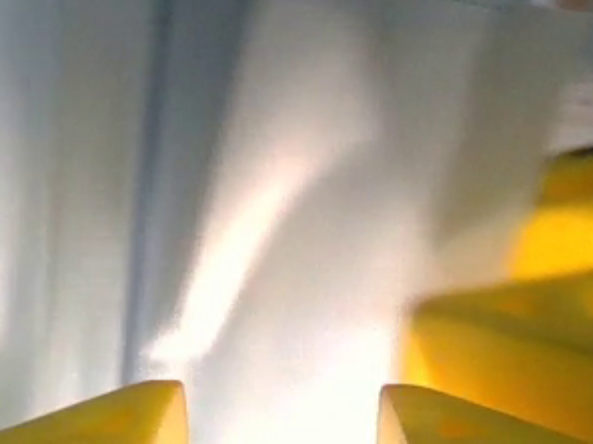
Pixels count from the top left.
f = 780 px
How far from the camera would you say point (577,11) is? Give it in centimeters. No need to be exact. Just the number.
13
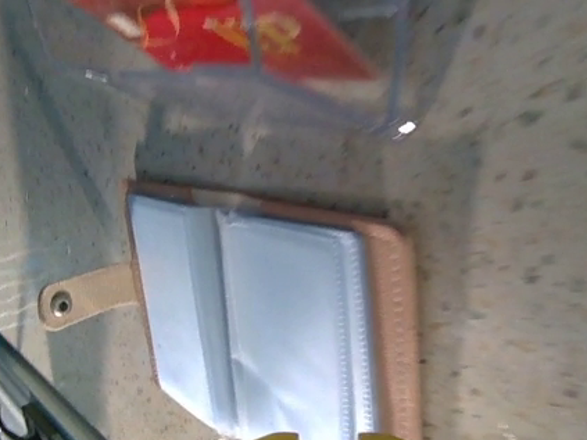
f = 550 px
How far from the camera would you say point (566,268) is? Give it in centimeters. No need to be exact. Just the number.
11
